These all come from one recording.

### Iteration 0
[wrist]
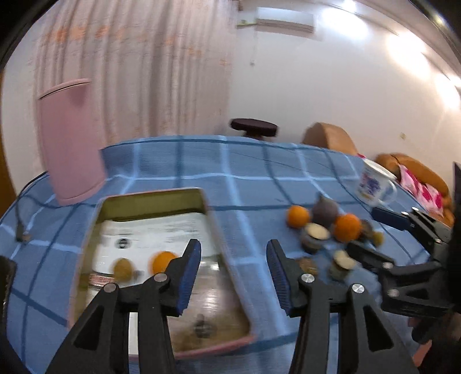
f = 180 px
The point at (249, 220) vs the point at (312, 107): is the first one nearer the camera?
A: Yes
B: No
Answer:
A
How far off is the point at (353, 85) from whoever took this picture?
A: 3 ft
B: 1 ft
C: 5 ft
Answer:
C

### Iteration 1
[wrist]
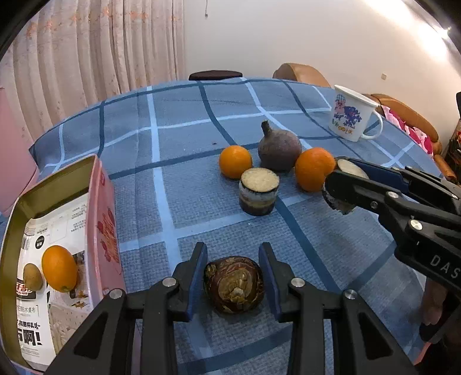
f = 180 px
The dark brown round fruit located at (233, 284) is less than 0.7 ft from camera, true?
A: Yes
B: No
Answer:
A
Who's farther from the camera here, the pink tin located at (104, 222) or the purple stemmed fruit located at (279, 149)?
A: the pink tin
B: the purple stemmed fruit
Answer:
B
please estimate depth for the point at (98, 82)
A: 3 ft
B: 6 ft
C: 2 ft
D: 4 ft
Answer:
A
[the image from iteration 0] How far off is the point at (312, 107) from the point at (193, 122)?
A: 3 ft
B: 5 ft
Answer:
B
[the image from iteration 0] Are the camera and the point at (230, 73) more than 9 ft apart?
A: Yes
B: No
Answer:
B
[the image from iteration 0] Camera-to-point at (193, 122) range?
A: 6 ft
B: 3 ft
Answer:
A
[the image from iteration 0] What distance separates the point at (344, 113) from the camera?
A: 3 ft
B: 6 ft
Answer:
B
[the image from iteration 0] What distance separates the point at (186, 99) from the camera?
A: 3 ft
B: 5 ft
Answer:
B
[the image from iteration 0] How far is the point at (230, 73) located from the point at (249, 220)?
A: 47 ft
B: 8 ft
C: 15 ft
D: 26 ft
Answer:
B
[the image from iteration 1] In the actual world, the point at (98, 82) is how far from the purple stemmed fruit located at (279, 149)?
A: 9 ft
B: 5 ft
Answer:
B
